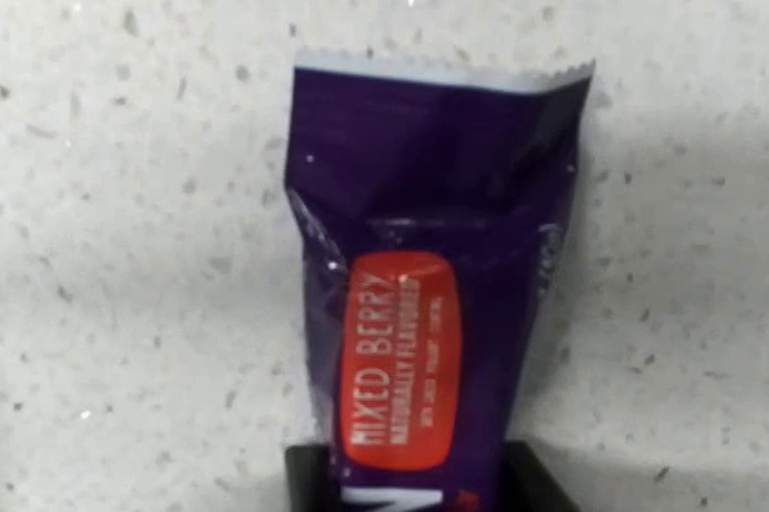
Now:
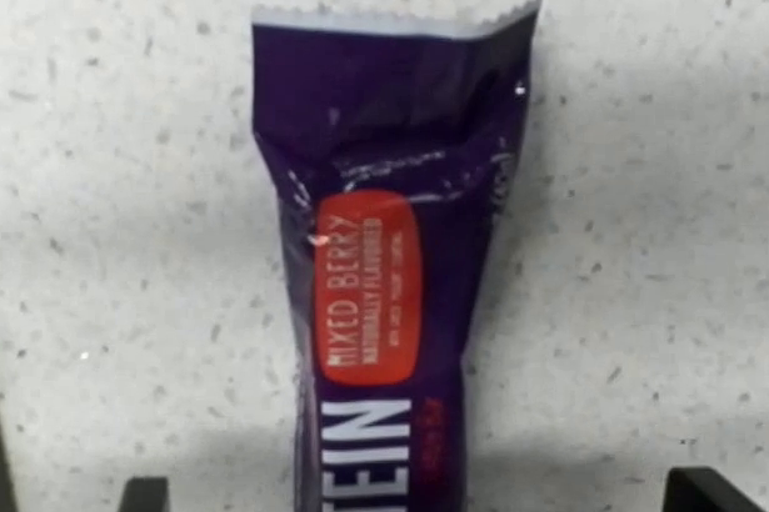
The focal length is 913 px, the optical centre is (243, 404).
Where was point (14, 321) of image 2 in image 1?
[12, 372]
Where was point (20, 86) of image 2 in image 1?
[39, 122]
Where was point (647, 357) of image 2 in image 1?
[697, 459]
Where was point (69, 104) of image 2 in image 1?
[90, 144]
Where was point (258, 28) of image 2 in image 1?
[300, 72]
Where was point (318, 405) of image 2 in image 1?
[337, 488]
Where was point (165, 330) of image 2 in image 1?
[176, 392]
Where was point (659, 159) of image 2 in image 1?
[728, 248]
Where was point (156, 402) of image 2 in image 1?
[160, 469]
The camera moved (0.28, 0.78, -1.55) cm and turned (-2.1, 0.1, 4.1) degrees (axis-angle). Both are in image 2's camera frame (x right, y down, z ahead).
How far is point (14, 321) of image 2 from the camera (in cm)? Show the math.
Match in image 1: (12, 372)
Lens distortion: small
With the camera's turn undone = (12, 372) rotated by (2.1, -0.1, -4.1) degrees = (7, 355)
Shift in y = 355 - 321 = 34 px
Pixels from centre = 355 - 404 = -49 px
Depth = (focal length * move down - pixels from centre * move ahead) / shift = (913 * 0.78 - (-49) * (-1.55)) / 34 = (712.14 - 75.95) / 34 = 636.19 / 34 = 18.7 cm
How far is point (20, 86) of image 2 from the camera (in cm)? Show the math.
Match in image 1: (39, 122)
Lens distortion: small
With the camera's turn undone = (39, 122) rotated by (2.1, -0.1, -4.1) degrees = (14, 100)
Shift in y = 100 - 86 = 14 px
Pixels from centre = 100 - 404 = -304 px
Depth = (focal length * move down - pixels from centre * move ahead) / shift = (913 * 0.78 - (-304) * (-1.55)) / 14 = (712.14 - 471.2) / 14 = 240.94 / 14 = 17.2 cm
